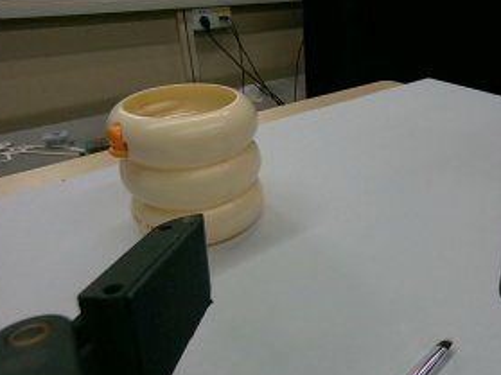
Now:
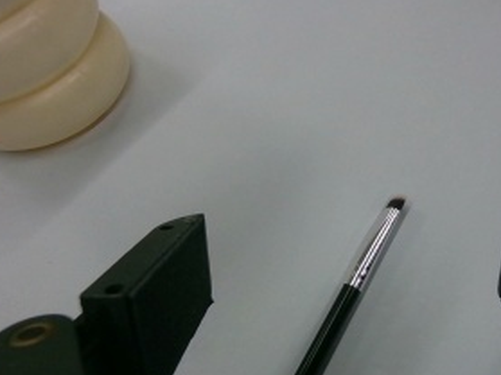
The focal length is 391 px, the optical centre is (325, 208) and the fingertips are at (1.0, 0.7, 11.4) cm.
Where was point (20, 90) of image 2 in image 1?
[195, 205]
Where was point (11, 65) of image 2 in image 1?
[199, 191]
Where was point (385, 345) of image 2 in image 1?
out of view
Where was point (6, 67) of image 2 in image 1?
[195, 191]
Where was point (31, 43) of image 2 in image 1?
[216, 182]
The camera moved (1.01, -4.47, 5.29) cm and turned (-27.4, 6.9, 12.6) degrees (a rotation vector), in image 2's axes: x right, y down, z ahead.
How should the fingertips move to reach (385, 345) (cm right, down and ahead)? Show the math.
Match in image 1: out of view, so can't triangulate
Depth by eye ≈ 15.3 cm
Right of the camera = (x − centre x) × depth / focal length = (385 − 325) × 15.3 / 391 = 2.3 cm
Down from the camera = (y − centre y) × depth / focal length = (345 − 208) × 15.3 / 391 = 5.4 cm
From the fingertips = (right, down, depth) − fingertips = (2.3, 5.4, 15.3) − (1.0, 0.7, 11.4) = (1.3, 4.7, 3.9) cm
Is that point where the fingertips would close? no
